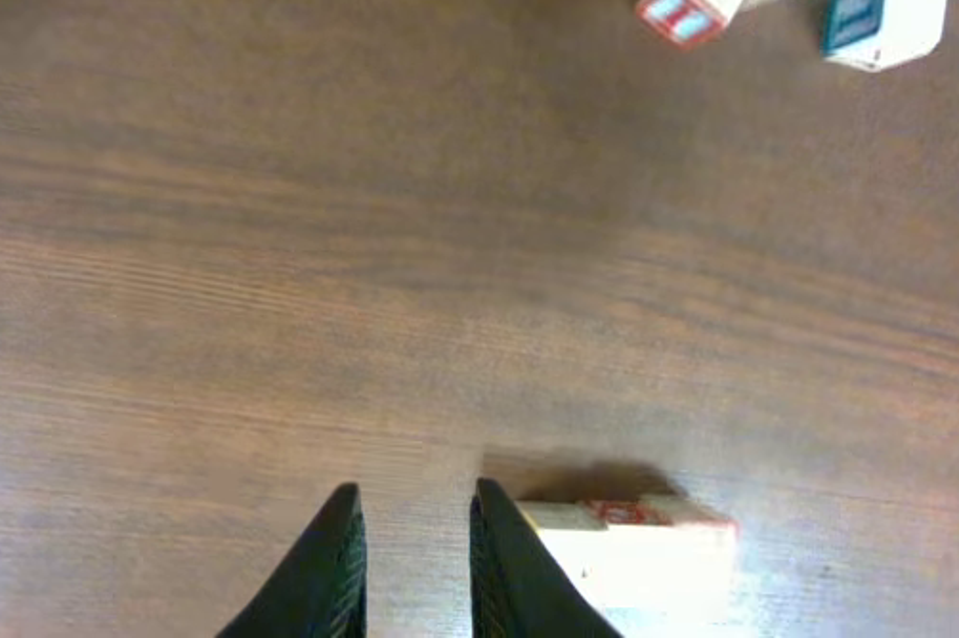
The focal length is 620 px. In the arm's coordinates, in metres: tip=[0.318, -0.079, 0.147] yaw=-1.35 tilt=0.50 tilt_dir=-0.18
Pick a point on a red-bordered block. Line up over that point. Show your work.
Red-bordered block: at (679, 14)
Where the gripper would land: (338, 381)
Offset right in the image: about 0.138 m
Offset up in the image: about 0.154 m
Image right, in the arm's axes = (cos(yaw), sin(yaw)) = (cos(-1.35), sin(-1.35)) = (0.219, -0.976)
Image up, in the arm's axes = (-sin(yaw), cos(yaw)) = (0.976, 0.219)
Move = offset right * image right + offset up * image up = 0.138 * (0.219, -0.976) + 0.154 * (0.976, 0.219) = (0.181, -0.101) m
New position = tip + move = (0.318, -0.079) + (0.181, -0.101) = (0.499, -0.180) m
Distance to move = sqrt(0.181^2 + (-0.101)^2) = 0.207 m
Lined up to begin with (within 0.02 m)? 0.207 >= 0.02, so no
